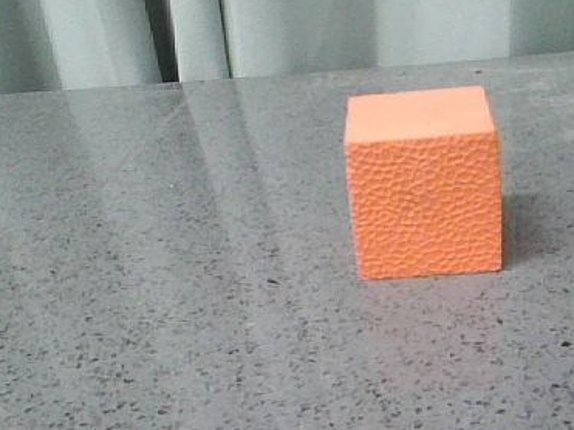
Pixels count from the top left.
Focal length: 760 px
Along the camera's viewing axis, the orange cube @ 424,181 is 11.5in out.
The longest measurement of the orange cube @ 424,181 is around 3.2in.
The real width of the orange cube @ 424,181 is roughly 2.3in.
